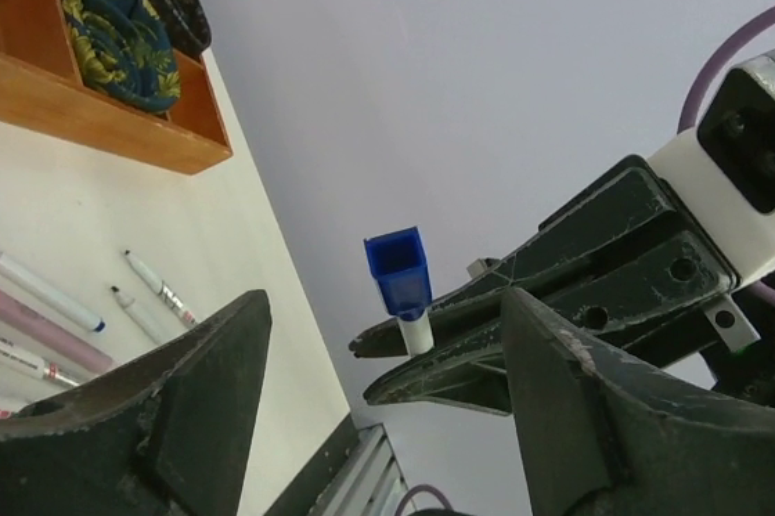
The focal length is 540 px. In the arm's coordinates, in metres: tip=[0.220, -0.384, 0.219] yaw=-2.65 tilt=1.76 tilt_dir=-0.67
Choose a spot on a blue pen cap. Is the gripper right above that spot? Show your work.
Blue pen cap: pixel (397, 258)
Spot straight below the gripper: (383, 302)
Error right in the picture ≈ -0.018 m, after correcting for the viewing angle (in raw pixels, the point is right of the landing spot)
Error up in the picture ≈ -0.014 m, after correcting for the viewing angle (in raw pixels, the point is above the landing spot)
Picture right, in the arm's axes = (cos(yaw), sin(yaw)) = (cos(-2.65), sin(-2.65)) = (-0.882, -0.472)
Picture up, in the arm's axes = (-sin(yaw), cos(yaw)) = (0.472, -0.882)
Move = error right × picture right + error up × picture up = -0.018 × (-0.882, -0.472) + (-0.014) × (0.472, -0.882) = (0.009, 0.021) m
Goal = tip + move = (0.220, -0.384) + (0.009, 0.021) = (0.229, -0.363) m
Length of the move = √(0.009² + 0.021²) = 0.023 m
Lined up (within 0.02 m)? 0.023 ≥ 0.02, so no
